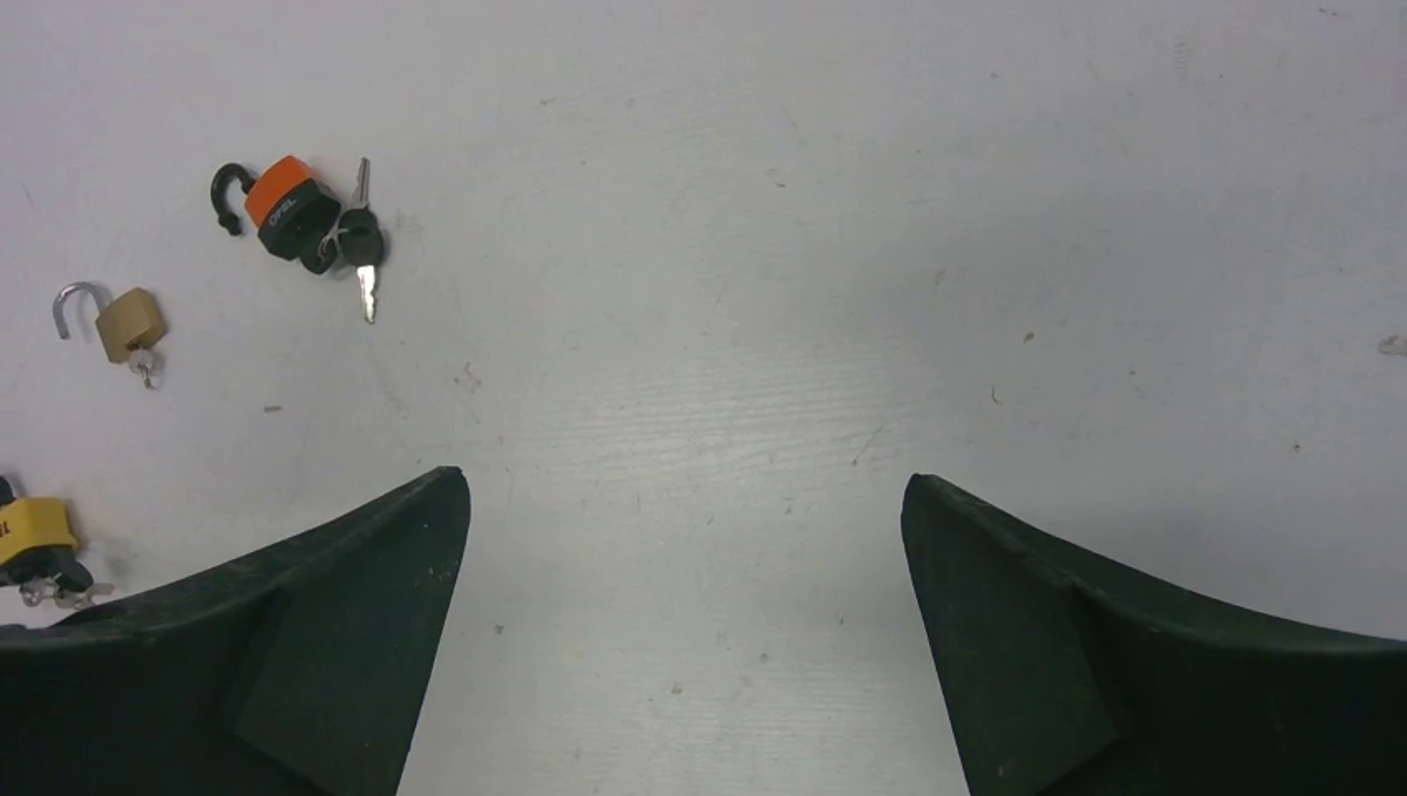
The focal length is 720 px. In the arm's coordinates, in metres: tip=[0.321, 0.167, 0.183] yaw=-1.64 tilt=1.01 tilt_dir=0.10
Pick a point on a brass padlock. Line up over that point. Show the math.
Brass padlock: at (130, 319)
Spot straight below the gripper: (796, 481)
Offset right in the picture ≈ -0.395 m
Offset up in the picture ≈ 0.097 m
Picture right, in the arm's axes = (cos(yaw), sin(yaw)) = (cos(-1.64), sin(-1.64)) = (-0.069, -0.998)
Picture up, in the arm's axes = (-sin(yaw), cos(yaw)) = (0.998, -0.069)
Move = offset right · picture right + offset up · picture up = -0.395 · (-0.069, -0.998) + 0.097 · (0.998, -0.069) = (0.124, 0.388) m
Target = tip + move = (0.321, 0.167) + (0.124, 0.388) = (0.445, 0.555) m
Distance to move = √(0.124² + 0.388²) = 0.407 m
Lined up before moving (within 0.02 m)? 0.407 ≥ 0.02, so no
